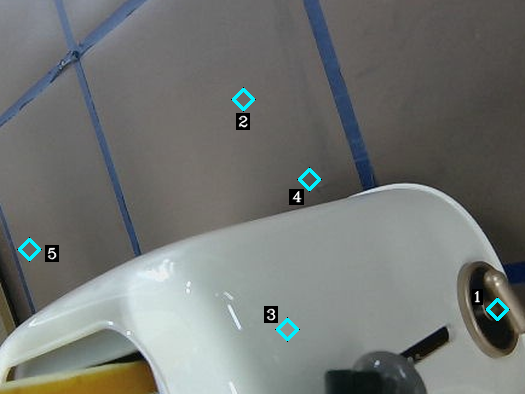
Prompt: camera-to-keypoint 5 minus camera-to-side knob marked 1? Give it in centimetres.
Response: ~40.0 centimeters.

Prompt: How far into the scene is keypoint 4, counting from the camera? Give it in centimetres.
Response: ~33.7 centimeters.

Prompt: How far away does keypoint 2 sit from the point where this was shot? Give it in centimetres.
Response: ~36.0 centimeters.

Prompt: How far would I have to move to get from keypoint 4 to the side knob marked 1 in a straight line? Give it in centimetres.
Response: ~14.3 centimeters.

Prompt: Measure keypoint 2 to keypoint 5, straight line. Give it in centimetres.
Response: ~37.6 centimeters.

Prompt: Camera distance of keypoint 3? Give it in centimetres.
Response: ~16.8 centimeters.

